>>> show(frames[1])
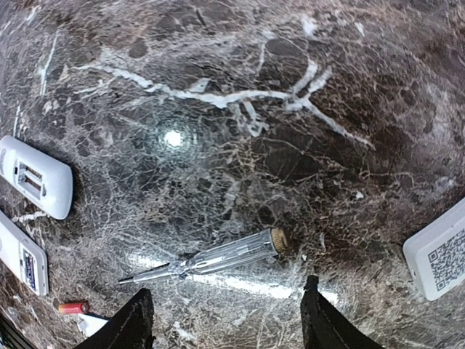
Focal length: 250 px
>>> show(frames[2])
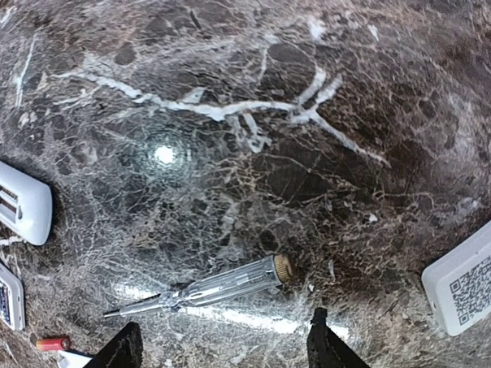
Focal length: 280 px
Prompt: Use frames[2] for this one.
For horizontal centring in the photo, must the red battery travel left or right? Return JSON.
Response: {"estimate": "right"}

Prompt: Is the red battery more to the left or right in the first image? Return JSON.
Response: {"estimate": "left"}

